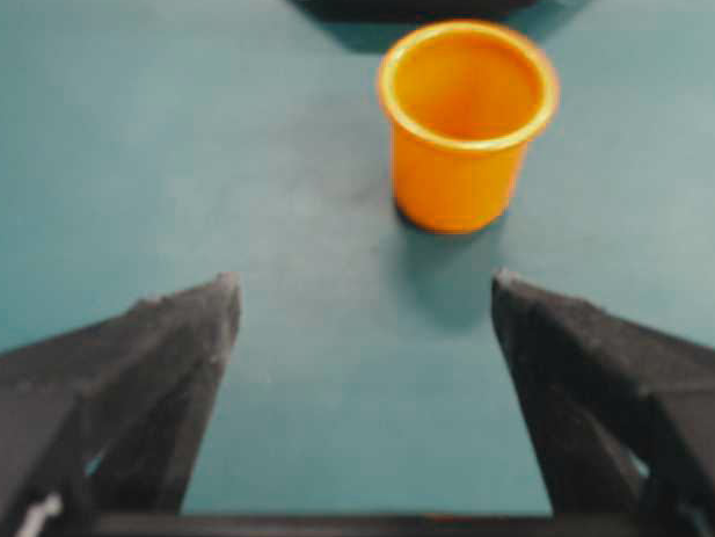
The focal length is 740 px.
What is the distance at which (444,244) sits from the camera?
278 mm

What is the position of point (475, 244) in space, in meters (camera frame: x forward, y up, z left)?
(0.278, 0.009, -0.044)

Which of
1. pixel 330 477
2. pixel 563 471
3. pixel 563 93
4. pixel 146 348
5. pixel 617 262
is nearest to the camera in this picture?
pixel 146 348

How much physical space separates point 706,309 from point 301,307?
14.4 centimetres

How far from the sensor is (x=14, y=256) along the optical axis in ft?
0.91

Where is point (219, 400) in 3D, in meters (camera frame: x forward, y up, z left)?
(0.245, -0.044, 0.046)

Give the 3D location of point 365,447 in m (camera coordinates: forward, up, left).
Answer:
(0.236, -0.057, -0.003)

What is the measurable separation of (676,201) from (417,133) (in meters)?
0.12

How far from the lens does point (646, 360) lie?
0.314 feet

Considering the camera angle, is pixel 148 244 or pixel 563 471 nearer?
pixel 563 471

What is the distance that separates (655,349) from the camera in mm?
99

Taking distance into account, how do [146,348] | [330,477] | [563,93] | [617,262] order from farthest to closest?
[563,93] → [617,262] → [330,477] → [146,348]

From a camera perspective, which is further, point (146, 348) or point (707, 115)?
point (707, 115)

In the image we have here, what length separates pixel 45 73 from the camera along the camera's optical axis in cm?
32.8

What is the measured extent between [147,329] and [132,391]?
0.56 inches

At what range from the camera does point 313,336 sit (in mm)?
258

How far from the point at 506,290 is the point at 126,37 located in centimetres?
26.5

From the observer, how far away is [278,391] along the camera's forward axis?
0.25 metres

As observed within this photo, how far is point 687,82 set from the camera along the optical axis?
0.32m

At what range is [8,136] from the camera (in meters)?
0.31

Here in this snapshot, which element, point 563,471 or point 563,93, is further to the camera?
point 563,93

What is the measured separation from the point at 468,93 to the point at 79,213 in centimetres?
15.7

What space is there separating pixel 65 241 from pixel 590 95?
0.739 ft
